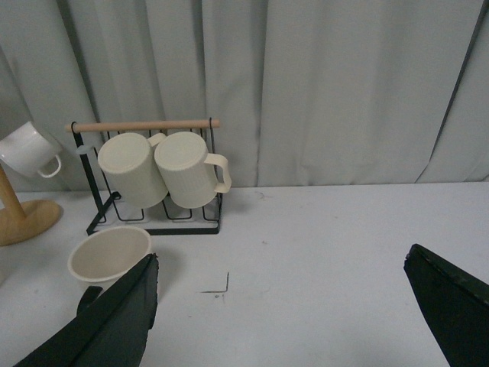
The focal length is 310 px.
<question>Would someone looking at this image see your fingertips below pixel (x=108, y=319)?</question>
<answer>No.</answer>
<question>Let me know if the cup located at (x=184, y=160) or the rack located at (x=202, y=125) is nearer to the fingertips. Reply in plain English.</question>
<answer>Looks like the cup.</answer>
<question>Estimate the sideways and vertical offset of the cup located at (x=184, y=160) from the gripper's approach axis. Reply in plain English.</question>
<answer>Move the gripper 92 mm left and 107 mm down.</answer>
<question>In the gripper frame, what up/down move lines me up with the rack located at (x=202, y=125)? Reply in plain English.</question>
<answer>The gripper should go 86 mm down.</answer>
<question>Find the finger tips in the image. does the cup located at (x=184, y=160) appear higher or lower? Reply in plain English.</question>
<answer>The cup located at (x=184, y=160) is higher in the image.</answer>
